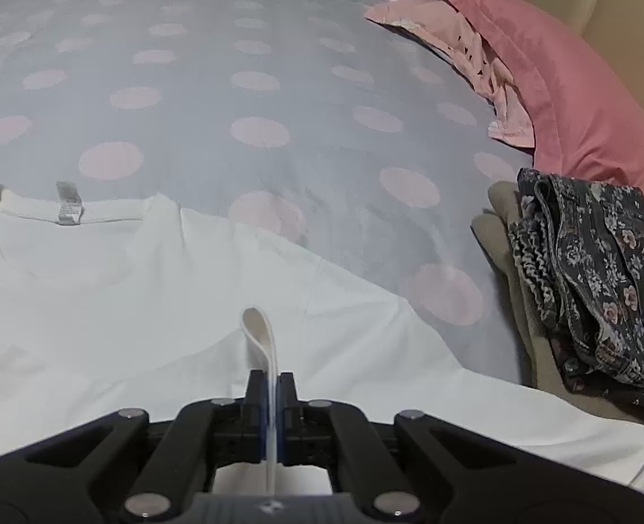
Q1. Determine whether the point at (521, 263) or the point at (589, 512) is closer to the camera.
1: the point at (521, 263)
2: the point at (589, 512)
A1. 2

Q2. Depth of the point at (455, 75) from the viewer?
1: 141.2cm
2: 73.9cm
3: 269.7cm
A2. 2

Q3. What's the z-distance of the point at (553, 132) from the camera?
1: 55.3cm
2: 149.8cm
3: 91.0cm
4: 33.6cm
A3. 1

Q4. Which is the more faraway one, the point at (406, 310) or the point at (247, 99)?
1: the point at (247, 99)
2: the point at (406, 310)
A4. 1

